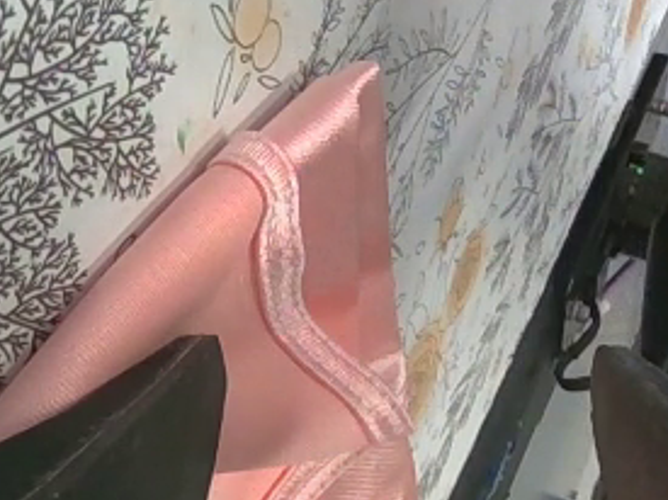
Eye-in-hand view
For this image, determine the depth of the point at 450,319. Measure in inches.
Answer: 11.9 inches
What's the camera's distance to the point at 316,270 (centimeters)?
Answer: 16.8 centimeters
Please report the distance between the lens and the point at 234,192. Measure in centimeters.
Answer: 14.2 centimeters
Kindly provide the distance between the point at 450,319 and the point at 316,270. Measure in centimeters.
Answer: 14.1 centimeters
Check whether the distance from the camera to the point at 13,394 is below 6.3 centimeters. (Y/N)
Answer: N
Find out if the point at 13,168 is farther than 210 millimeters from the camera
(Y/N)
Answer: N
